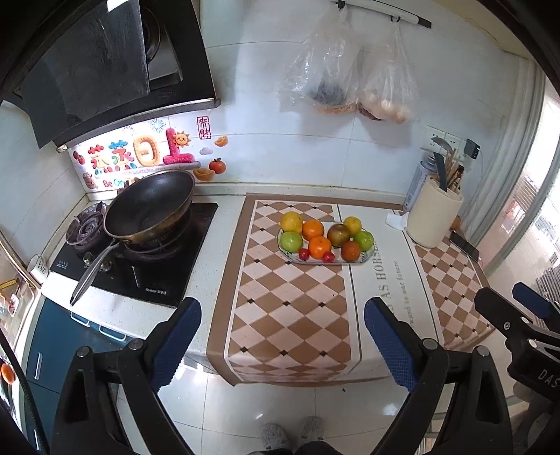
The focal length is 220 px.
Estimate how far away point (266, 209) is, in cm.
72.4
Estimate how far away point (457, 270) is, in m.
0.541
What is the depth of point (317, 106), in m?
0.498
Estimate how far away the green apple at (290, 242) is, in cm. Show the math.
Actual size: about 6.0 cm
Edges: (280, 242), (302, 242)
Apparent size = 302 - 280 = 22 px
Distance = focal length * actual size / apparent size = 220 * 6.0 / 22 = 60.0 cm
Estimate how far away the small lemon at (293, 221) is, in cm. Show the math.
Actual size: about 6.0 cm
Edges: (280, 220), (302, 223)
Apparent size = sqrt((302 - 280)^2 + (223 - 220)^2) = 22 px
Distance = focal length * actual size / apparent size = 220 * 6.0 / 22 = 60.0 cm
